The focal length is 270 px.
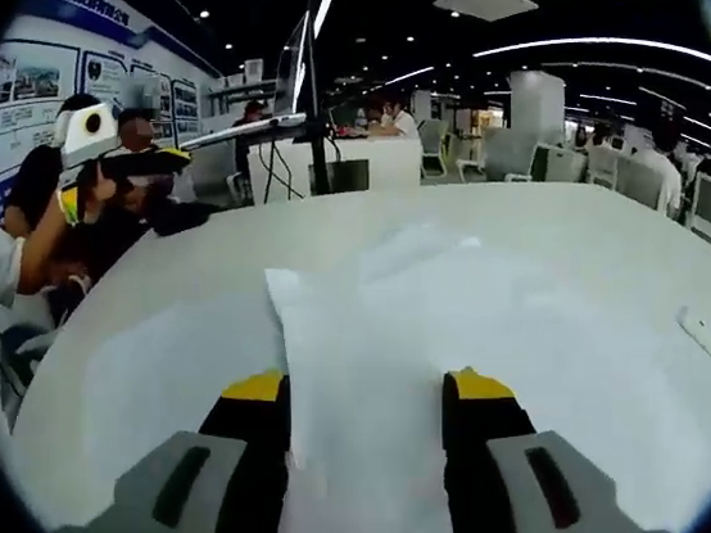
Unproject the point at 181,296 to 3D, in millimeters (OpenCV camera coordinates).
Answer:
(-154, 27, 203)

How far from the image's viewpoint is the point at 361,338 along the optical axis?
0.510 feet

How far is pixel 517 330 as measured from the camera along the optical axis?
145mm

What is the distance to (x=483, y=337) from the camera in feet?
0.476

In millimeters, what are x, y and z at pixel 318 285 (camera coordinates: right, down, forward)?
(-28, 15, 207)

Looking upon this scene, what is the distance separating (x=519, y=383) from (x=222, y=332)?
182 millimetres

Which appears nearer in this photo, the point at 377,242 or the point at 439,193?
the point at 377,242

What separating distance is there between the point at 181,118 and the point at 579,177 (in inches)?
201.35

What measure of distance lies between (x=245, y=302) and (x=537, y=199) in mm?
478

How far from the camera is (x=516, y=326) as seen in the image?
0.484ft

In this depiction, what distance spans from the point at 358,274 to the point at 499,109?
666.0 centimetres

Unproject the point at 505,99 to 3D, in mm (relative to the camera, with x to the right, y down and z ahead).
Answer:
(3409, -3815, 4636)

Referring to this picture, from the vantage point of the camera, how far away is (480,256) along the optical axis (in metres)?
0.230

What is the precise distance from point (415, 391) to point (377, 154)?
1832 mm

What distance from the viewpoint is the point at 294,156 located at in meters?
1.632

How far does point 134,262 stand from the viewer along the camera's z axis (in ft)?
0.891

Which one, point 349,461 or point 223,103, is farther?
point 223,103

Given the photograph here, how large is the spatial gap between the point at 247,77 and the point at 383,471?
5.096m

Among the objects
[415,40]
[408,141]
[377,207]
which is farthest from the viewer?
[415,40]

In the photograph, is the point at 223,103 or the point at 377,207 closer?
the point at 377,207

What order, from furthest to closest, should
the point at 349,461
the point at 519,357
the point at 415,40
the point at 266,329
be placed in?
the point at 415,40 → the point at 266,329 → the point at 519,357 → the point at 349,461

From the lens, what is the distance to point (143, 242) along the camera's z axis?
1.102ft

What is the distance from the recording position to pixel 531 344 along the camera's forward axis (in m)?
0.132
